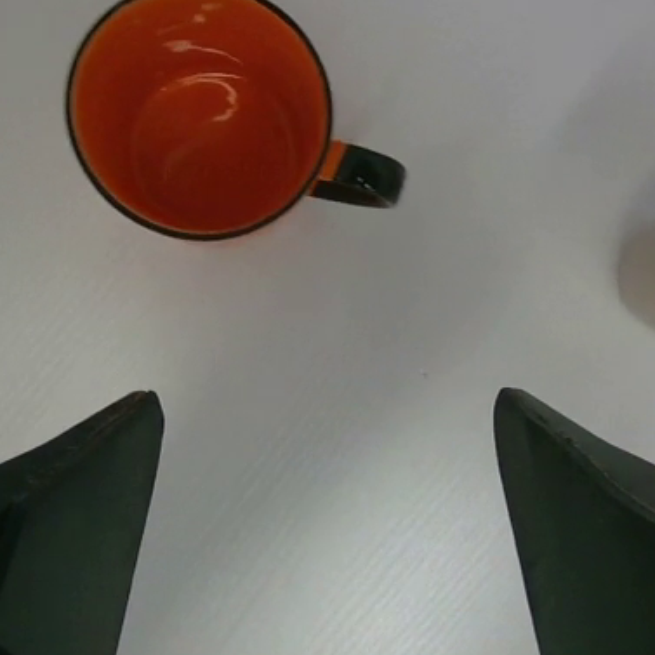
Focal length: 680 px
[request] Suppose a robot drags the orange cup a little to the right. Relative to the image, is that toward the centre or away from the centre?
[A] toward the centre [B] away from the centre
[reply] [A] toward the centre
[request] Scanning the gripper left-to-right across the camera view, does it line up with the orange cup after or before crossing where it is now?
[A] before [B] after
[reply] [A] before
